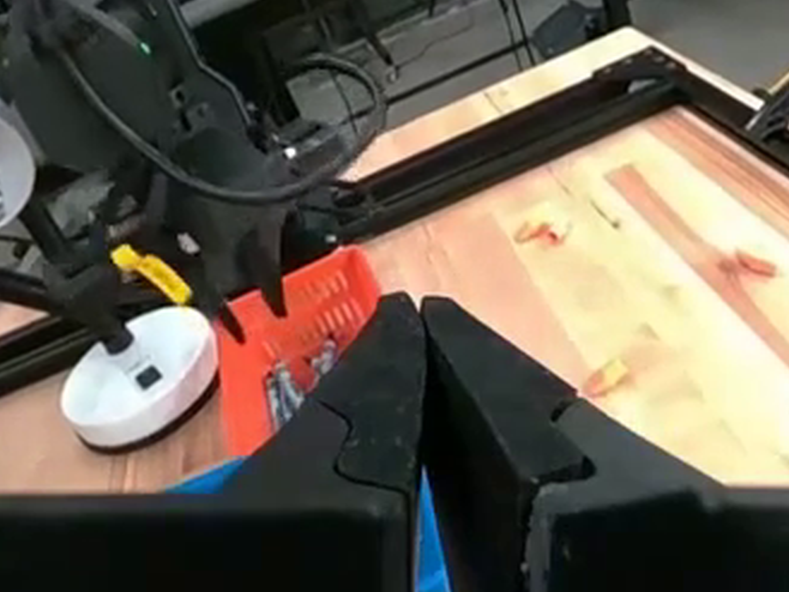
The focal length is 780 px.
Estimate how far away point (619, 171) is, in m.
0.604
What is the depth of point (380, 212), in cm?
66.5
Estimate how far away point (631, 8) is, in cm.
289.1
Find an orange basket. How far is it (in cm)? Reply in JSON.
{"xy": [329, 291], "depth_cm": 55.4}
